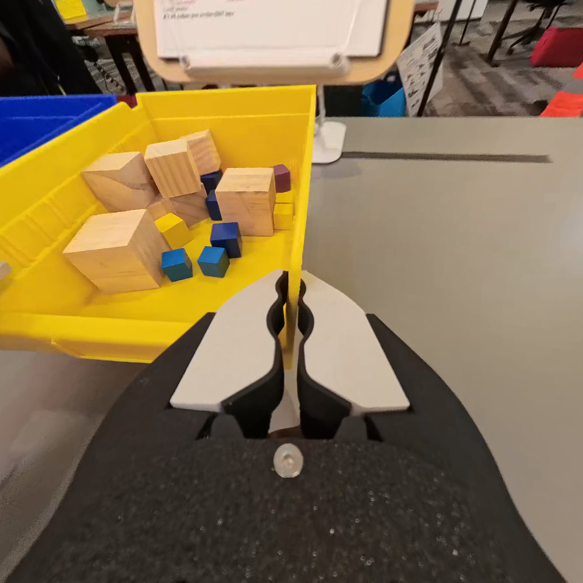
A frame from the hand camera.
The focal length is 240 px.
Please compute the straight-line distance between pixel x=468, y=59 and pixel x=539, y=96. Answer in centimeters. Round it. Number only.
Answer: 145
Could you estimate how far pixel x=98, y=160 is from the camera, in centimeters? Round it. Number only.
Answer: 22
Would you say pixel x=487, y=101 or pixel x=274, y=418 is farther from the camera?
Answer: pixel x=487, y=101
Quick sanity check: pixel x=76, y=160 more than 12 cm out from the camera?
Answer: Yes.
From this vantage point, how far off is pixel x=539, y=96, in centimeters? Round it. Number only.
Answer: 226
